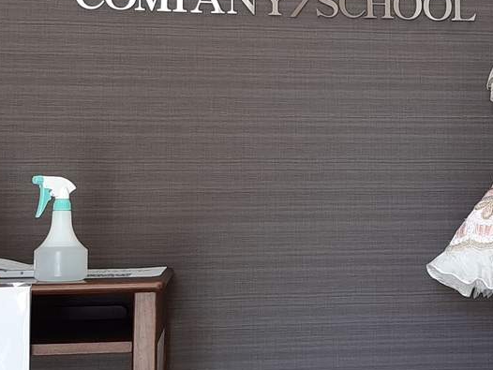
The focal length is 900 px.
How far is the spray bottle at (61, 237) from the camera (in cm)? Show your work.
Edges: (58, 176), (60, 282)
Actual size ≈ 20.2 cm
Apparent size = √((60 − 58)² + (282 − 176)²) = 106 px
Depth = focal length × actual size / apparent size = 900 × 20.2 / 106 = 171.5 cm
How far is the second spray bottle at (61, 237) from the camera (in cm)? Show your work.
Edges: (59, 176), (61, 281)
Actual size ≈ 20.1 cm
Apparent size = √((61 − 59)² + (281 − 176)²) = 105 px
Depth = focal length × actual size / apparent size = 900 × 20.1 / 105 = 172.3 cm
